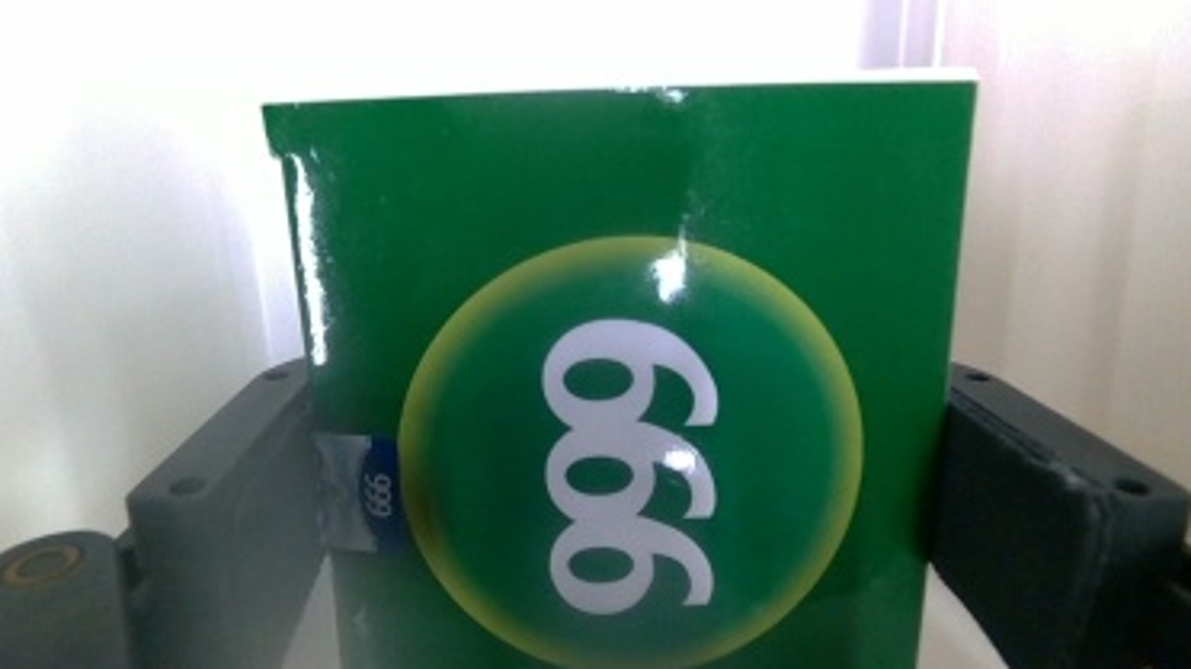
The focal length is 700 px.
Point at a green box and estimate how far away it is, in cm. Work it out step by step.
Location: (629, 430)
Endpoints: (320, 415), (941, 403)
Apparent span = sqrt((941 - 320)**2 + (415 - 403)**2) = 621 px
True span ~ 6.5 cm
Distance from the camera = focal length * true span / apparent span = 700 * 6.5 / 621 = 7.3 cm
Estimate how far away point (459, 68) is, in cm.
15.6
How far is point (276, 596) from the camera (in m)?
0.075
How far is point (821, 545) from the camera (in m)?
0.074
